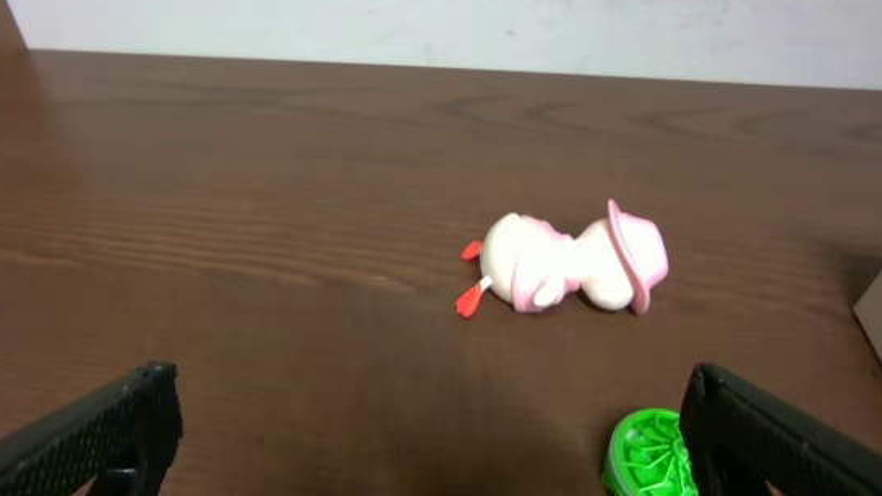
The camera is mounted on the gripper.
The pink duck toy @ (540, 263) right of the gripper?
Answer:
Yes
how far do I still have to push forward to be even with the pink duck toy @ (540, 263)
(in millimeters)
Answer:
Around 183 mm
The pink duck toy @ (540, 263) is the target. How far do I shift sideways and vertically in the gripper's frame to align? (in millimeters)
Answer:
66 mm to the right, 89 mm down
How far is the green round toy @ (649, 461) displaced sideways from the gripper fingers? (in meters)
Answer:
0.095 m to the right
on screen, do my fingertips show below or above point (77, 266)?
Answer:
Below
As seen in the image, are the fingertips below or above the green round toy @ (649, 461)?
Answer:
Above
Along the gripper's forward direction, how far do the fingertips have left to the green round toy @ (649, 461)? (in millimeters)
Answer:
Around 79 mm
